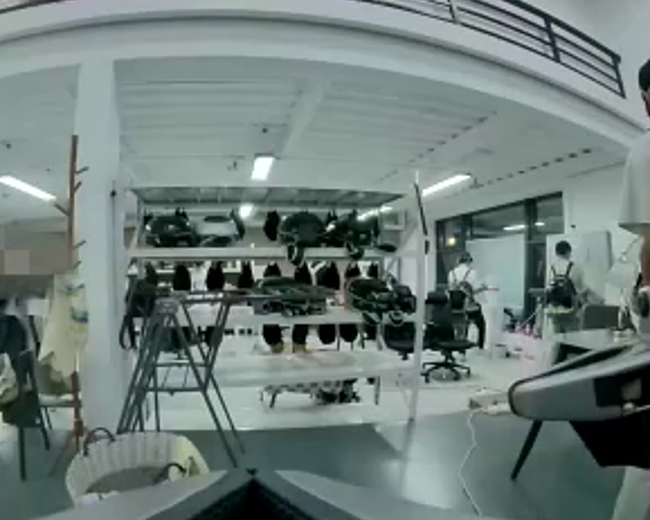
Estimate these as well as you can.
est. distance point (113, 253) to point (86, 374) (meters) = 0.76
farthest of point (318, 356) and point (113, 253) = point (318, 356)
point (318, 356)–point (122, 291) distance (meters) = 1.57
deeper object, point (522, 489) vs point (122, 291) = point (122, 291)
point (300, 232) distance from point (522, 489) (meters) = 1.86
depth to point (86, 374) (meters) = 1.59
